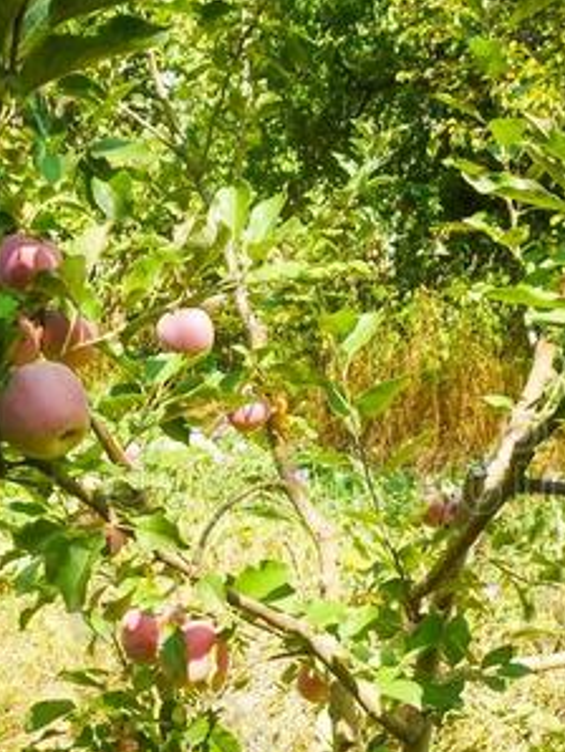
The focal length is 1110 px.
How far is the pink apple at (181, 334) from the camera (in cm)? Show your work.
Endpoints: (154, 331), (215, 331)
Real size ~ 7.3 cm
Size in pixels = 215 - 154 = 61 px
Depth = focal length * real size / size in pixels = 1110 * 7.3 / 61 = 132.8 cm
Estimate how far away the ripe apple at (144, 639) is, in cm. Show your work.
Endpoints: (141, 609), (141, 663)
Real size ~ 5.8 cm
Size in pixels = 663 - 609 = 54 px
Depth = focal length * real size / size in pixels = 1110 * 5.8 / 54 = 119.2 cm
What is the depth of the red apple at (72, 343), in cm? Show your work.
Endpoints: (67, 314), (68, 366)
Real size ~ 3.9 cm
Size in pixels = sqrt((68 - 67)**2 + (366 - 314)**2) = 52 px
Depth = focal length * real size / size in pixels = 1110 * 3.9 / 52 = 83.2 cm
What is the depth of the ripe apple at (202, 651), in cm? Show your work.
Endpoints: (205, 619), (205, 684)
Real size ~ 6.7 cm
Size in pixels = 684 - 619 = 65 px
Depth = focal length * real size / size in pixels = 1110 * 6.7 / 65 = 114.4 cm
